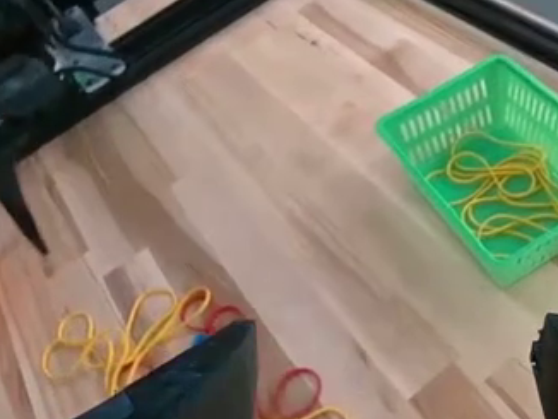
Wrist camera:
The end effector reaches the green basket seen at (497, 101) with its fingertips after moving 10 cm to the right, 1 cm up and 35 cm forward.
